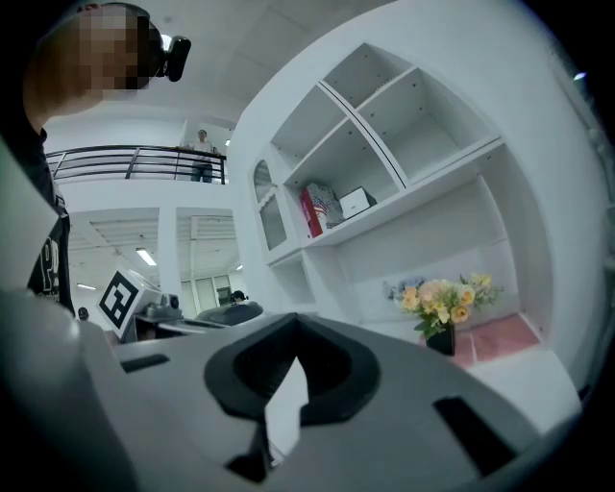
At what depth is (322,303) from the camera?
1.804ft

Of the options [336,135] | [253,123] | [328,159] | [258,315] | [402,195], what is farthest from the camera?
[253,123]

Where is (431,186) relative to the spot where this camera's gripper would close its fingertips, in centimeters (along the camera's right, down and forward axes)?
(34.4, -20.3, 17.9)

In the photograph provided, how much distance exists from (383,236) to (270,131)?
4.319ft

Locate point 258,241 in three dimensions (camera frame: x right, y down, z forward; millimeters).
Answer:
(-396, -33, 1348)

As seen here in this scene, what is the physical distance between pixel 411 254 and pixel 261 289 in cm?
127.5

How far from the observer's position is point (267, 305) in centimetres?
131.5

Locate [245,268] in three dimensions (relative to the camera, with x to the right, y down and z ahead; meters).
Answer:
(-0.663, 0.282, 1.676)

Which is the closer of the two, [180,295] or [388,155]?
[388,155]

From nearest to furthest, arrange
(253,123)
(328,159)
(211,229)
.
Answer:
(328,159)
(253,123)
(211,229)

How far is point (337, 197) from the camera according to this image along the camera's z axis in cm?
71.4

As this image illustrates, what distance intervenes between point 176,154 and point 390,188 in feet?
10.631

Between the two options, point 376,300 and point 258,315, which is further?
point 258,315

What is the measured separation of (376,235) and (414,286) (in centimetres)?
26.5

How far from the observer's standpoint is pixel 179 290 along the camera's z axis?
1.258 m

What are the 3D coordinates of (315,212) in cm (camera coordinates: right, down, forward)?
(6.3, -13.8, 61.3)

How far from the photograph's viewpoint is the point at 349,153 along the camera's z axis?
0.546 meters

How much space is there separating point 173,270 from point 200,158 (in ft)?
6.894

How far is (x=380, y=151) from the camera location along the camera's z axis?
33.3cm

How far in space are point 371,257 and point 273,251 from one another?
1.529 ft

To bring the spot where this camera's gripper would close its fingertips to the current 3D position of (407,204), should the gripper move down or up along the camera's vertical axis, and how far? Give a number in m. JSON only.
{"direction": "up", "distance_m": 0.182}

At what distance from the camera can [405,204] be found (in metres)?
0.380

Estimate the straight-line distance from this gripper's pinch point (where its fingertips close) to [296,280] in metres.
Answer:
0.753

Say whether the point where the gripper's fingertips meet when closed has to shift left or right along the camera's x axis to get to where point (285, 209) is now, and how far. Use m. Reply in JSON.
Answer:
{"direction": "left", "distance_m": 0.059}

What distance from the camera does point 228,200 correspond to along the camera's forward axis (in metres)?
1.987

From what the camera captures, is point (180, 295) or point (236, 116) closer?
point (180, 295)

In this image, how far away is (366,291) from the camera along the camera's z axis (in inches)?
25.30
